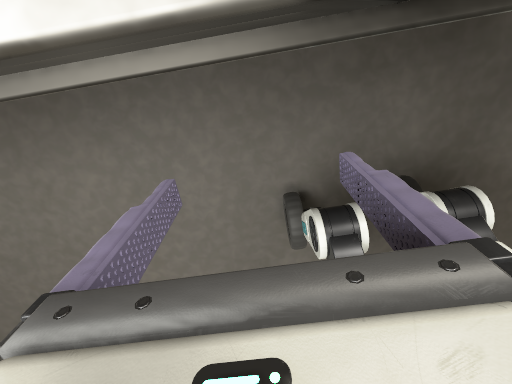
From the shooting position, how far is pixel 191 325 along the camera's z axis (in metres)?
0.06

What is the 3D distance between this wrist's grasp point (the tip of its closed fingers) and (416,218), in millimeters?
121

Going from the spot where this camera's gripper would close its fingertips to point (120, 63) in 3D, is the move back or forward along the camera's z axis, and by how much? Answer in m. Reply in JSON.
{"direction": "back", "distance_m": 0.032}

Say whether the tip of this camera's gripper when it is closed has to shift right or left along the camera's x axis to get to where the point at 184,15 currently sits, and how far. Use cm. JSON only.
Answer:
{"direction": "left", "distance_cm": 3.4}

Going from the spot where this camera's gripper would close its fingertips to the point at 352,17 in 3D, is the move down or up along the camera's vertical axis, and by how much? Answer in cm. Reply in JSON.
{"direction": "up", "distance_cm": 10.2}

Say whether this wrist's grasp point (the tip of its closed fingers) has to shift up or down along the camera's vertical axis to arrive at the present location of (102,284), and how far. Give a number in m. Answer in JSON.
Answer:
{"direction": "down", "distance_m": 0.048}

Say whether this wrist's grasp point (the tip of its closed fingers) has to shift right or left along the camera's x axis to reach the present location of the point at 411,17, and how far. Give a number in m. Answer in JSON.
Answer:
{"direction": "right", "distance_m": 0.099}

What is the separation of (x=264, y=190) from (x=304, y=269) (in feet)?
3.12

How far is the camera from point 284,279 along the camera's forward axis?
2.87 inches

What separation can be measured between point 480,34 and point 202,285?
1163 millimetres

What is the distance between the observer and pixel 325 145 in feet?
3.14

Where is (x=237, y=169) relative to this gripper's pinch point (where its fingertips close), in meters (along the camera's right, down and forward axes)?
(-0.071, -0.075, 0.781)

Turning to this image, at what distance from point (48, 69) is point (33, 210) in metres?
1.16

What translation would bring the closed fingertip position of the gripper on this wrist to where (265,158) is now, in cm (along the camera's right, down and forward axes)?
(3.4, -11.5, 76.5)

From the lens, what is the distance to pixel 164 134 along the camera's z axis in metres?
0.93

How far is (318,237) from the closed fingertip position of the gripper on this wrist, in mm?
393

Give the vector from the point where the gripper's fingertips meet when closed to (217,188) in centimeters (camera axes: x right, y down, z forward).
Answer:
(-15.1, -0.4, 81.1)

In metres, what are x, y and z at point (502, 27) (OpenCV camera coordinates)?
(0.769, -0.513, 0.817)

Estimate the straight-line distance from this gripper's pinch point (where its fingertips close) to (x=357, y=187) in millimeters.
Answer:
76

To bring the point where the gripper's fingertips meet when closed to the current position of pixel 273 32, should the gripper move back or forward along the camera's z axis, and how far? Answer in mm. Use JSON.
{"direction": "back", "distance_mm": 37}
